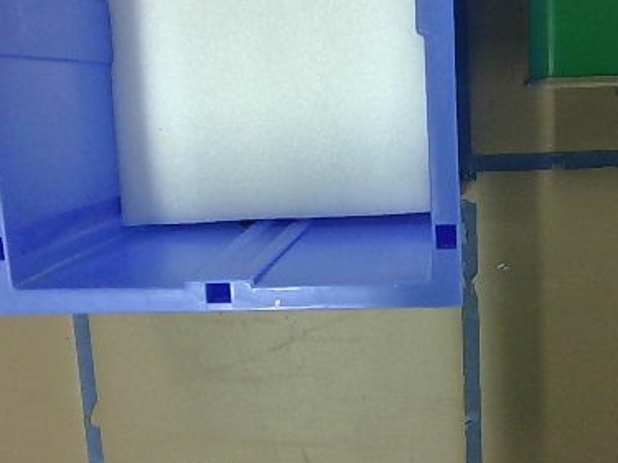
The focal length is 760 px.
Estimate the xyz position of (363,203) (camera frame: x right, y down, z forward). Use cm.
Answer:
(2.9, -1.5, 41.1)

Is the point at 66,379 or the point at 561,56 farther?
the point at 66,379

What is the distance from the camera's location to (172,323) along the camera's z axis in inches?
19.19

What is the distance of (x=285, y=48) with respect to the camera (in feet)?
1.33

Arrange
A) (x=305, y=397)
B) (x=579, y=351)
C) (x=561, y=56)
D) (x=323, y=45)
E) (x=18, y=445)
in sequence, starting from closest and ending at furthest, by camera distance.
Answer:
(x=561, y=56) < (x=323, y=45) < (x=579, y=351) < (x=305, y=397) < (x=18, y=445)

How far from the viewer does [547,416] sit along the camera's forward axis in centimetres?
45.1

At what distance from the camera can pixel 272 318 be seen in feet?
1.55

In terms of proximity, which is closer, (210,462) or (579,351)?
(579,351)

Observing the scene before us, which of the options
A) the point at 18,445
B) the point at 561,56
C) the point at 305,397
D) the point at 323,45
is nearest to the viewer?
the point at 561,56

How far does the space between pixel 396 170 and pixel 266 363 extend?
155 millimetres

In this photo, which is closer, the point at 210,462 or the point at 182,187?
the point at 182,187

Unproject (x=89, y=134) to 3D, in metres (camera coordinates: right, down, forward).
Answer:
(-0.112, -0.050, 0.407)

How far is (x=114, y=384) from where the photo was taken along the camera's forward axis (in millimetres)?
504

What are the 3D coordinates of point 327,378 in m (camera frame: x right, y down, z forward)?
(0.012, 0.090, 0.474)

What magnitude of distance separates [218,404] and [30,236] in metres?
0.18

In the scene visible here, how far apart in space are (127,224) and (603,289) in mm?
273

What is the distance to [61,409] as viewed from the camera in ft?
1.69

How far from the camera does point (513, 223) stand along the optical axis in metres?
0.43

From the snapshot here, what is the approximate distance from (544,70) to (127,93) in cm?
22.2

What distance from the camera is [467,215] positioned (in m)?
0.44

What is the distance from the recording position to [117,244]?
0.42m

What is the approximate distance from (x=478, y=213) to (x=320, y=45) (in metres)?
0.13

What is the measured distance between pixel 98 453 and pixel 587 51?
390 mm
